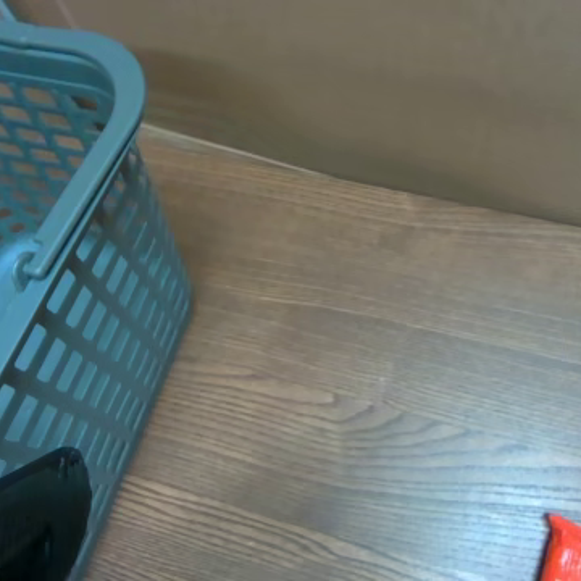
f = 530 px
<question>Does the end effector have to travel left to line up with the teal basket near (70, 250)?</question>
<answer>yes</answer>
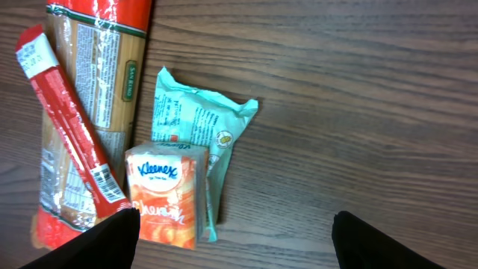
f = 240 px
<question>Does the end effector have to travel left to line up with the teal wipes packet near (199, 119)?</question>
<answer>yes</answer>
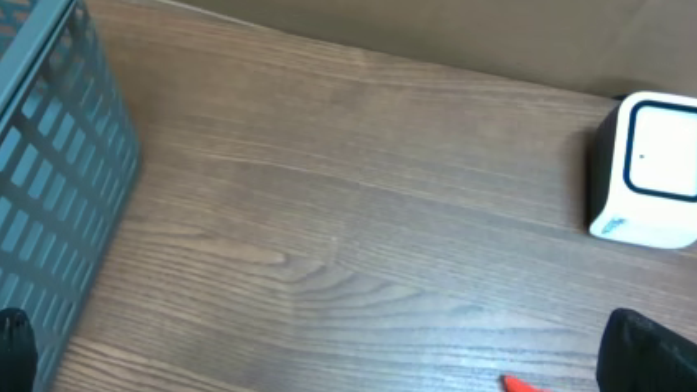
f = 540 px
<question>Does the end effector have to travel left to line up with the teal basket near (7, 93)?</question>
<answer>yes</answer>
